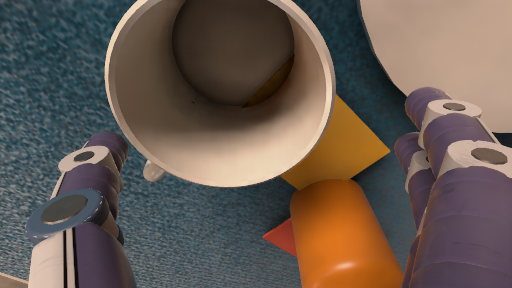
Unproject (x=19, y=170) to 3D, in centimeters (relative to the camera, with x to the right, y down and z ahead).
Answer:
(-23.2, 2.6, 25.9)

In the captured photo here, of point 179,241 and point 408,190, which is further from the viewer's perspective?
point 179,241

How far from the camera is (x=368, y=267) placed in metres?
0.186

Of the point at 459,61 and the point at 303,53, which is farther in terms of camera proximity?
the point at 459,61

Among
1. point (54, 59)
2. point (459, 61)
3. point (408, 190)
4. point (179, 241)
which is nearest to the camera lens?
point (408, 190)

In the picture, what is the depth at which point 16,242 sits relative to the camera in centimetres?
32.3

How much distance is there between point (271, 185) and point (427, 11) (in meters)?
0.191

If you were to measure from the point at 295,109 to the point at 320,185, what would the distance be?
11.7cm

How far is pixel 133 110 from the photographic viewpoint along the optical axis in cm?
12.9

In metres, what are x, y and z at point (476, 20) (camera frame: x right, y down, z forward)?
(0.137, -0.077, 0.163)

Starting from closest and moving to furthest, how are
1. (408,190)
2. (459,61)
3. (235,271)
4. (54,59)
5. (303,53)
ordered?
(408,190) < (303,53) < (459,61) < (54,59) < (235,271)

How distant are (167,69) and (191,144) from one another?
0.057 metres

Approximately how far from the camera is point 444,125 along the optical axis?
0.085 metres

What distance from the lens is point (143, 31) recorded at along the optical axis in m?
0.122

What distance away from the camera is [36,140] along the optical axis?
23.9cm

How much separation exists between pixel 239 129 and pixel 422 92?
0.368 feet

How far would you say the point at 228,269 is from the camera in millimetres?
364

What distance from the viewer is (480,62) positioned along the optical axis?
17.9 cm

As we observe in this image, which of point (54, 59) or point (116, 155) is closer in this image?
point (116, 155)

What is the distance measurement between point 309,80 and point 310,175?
12.8 cm

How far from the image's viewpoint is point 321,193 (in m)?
0.246

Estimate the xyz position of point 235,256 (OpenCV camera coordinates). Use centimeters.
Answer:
(-2.7, 14.8, 34.7)
